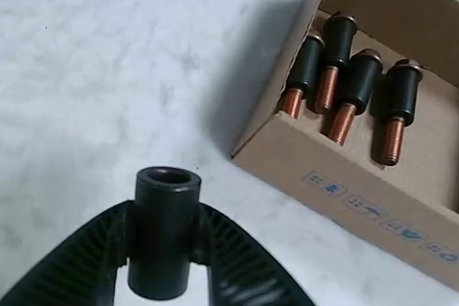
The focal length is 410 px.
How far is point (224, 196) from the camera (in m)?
0.21
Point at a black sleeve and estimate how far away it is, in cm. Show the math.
Location: (163, 240)
Opposite edges: (168, 167), (168, 300)
Apparent span = 300 − 167 = 133 px
Physical span ≈ 4.1 cm
Depth = focal length × physical span / apparent span = 410 × 4.1 / 133 = 12.6 cm
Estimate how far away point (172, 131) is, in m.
0.23
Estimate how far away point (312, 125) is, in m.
0.23
